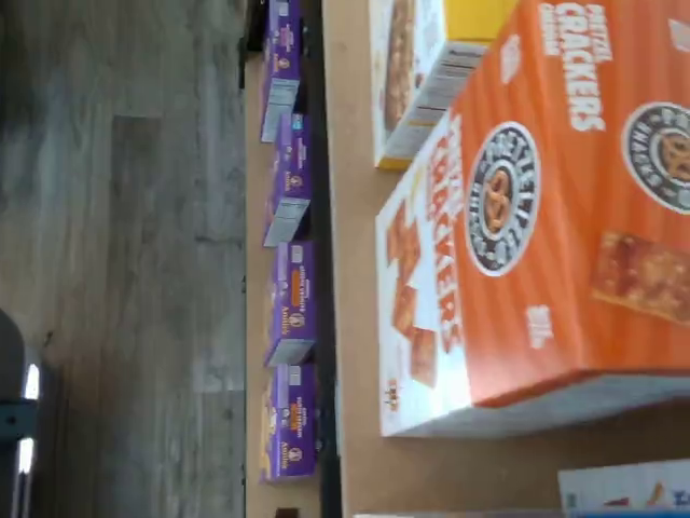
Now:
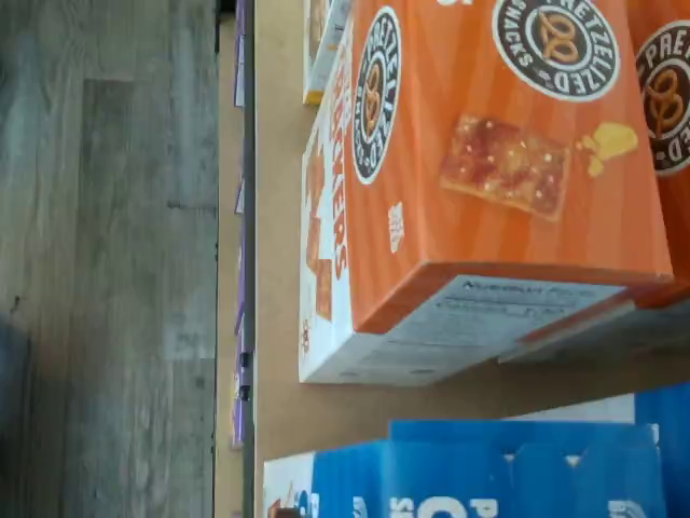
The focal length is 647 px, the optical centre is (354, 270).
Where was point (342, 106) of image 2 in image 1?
[447, 193]
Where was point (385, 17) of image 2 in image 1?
[513, 132]
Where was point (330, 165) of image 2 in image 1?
[430, 243]
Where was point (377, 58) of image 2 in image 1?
[504, 166]
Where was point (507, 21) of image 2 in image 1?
[636, 144]
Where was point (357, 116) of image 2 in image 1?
[473, 209]
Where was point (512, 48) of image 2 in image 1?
[642, 169]
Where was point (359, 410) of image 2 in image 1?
[439, 463]
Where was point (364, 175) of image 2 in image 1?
[488, 267]
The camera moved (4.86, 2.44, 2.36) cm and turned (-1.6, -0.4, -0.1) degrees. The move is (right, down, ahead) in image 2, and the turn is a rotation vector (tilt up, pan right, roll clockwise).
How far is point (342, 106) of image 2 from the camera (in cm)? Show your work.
Match in image 1: (447, 193)
Lens distortion: small
Corrected for the turn = (447, 193) rotated by (1.6, 0.4, 0.1) degrees = (452, 175)
Disparity in x = 452 - 342 = 110 px
Pixels from centre = 452 - 354 = 98 px
Depth = (focal length × move right - pixels from centre × move ahead) / disparity = (647 × 4.86 - 98 × 2.36) / 110 = (3144.42 - 231.28) / 110 = 2913.14 / 110 = 26.5 cm
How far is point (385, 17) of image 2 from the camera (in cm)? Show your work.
Match in image 1: (513, 132)
Lens distortion: small
Corrected for the turn = (513, 132) rotated by (1.6, 0.4, 0.1) degrees = (519, 113)
Disparity in x = 519 - 385 = 134 px
Pixels from centre = 519 - 354 = 165 px
Depth = (focal length × move right - pixels from centre × move ahead) / disparity = (647 × 4.86 - 165 × 2.36) / 134 = (3144.42 - 389.4) / 134 = 2755.02 / 134 = 20.6 cm
